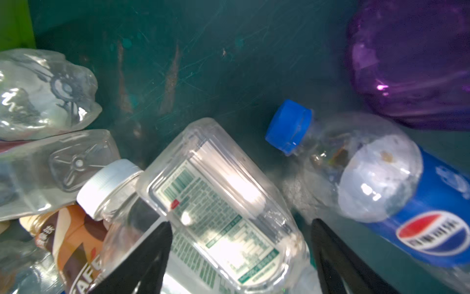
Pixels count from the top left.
Q: To reach the purple vase from the image centre, should the gripper move away from or towards the image's right edge?
A: Towards.
Q: If a plan requires the purple vase to be left of the gripper in the camera view, is that requirement met?
A: No.
Q: Of the two upright gridlines in a rule-of-thirds overlay, which one, right or left, is more distant from the blue-capped bottle near (368, 174)?
A: Left.
Q: If someone viewed this photo upside down, would the purple vase look higher than the blue-capped bottle near (368, 174) to them?
A: No.
